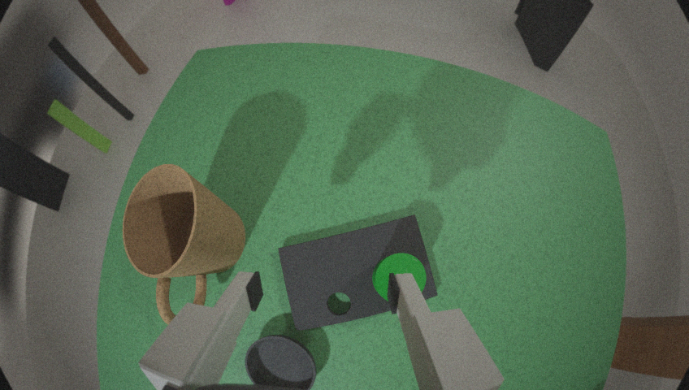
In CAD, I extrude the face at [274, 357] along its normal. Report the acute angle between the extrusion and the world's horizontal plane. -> 90°
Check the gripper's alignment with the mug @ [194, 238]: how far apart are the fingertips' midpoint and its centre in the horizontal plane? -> 118 mm
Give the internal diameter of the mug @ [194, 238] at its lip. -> 74 mm
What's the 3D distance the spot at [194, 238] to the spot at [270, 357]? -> 122 mm
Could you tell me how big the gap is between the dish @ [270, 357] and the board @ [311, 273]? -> 7 mm
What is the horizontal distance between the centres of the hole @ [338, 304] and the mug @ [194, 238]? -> 128 mm
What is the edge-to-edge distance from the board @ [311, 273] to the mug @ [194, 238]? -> 34 mm
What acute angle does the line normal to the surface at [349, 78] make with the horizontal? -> 90°
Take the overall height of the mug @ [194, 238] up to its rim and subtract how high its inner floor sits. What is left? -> 76 mm
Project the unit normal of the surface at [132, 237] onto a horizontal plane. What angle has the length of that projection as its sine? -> 87°
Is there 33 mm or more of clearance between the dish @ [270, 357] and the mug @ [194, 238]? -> yes
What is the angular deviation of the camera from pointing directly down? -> 18°
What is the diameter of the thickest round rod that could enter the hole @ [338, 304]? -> 19 mm
